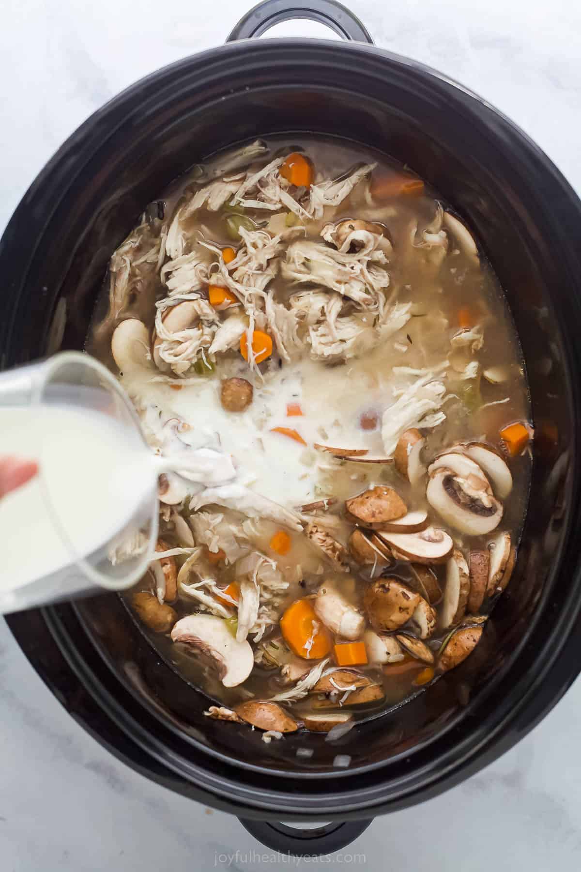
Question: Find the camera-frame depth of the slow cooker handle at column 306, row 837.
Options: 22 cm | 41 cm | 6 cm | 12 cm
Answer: 41 cm

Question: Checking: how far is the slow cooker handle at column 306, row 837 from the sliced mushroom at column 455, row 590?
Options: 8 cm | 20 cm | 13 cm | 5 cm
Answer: 13 cm

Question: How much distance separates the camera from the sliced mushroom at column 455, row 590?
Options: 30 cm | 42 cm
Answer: 42 cm

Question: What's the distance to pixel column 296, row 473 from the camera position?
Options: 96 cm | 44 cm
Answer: 44 cm

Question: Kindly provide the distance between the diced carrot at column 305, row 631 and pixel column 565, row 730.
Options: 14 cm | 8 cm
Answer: 14 cm

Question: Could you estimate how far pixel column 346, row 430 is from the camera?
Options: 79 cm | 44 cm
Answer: 44 cm

